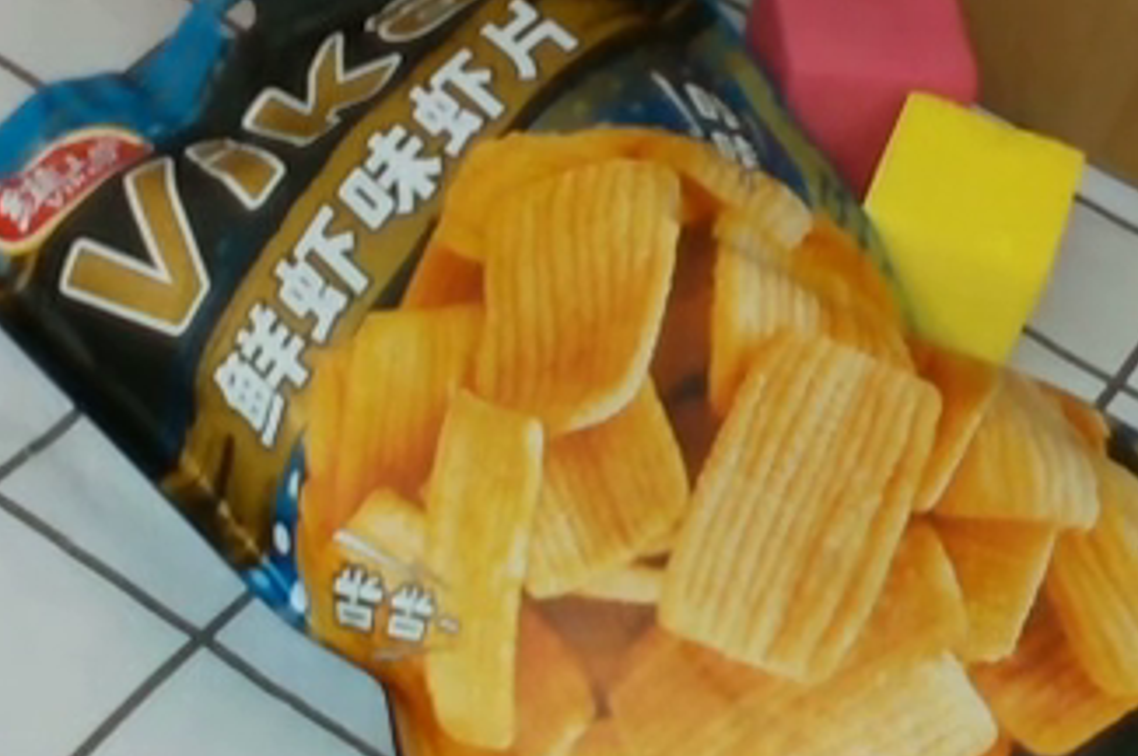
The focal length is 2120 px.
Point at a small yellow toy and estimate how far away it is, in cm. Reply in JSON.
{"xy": [971, 197], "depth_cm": 37.6}
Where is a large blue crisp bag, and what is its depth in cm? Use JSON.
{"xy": [800, 649], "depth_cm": 30.9}
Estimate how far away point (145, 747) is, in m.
0.334
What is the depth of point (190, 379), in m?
0.345
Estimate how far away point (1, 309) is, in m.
0.363
